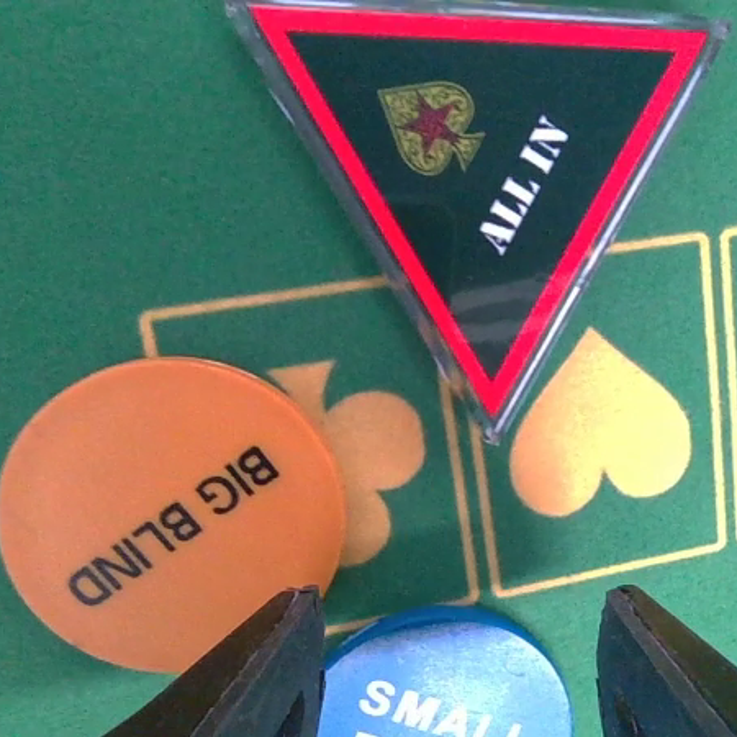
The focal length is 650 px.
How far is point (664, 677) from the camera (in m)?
0.074
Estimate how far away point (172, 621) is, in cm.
9.7
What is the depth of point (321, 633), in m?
0.098
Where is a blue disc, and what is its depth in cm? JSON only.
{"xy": [444, 696], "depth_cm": 10.6}
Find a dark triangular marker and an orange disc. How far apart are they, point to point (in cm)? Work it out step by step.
Dark triangular marker: at (487, 138), depth ≈ 8.5 cm
Orange disc: at (171, 495), depth ≈ 9.4 cm
Difference across the image ≈ 6.7 cm
Depth difference = 9.4 - 8.5 = 0.9 cm
Total distance = √(difference across the image² + depth difference²) = √(6.7² + 0.9²) = 6.8 cm
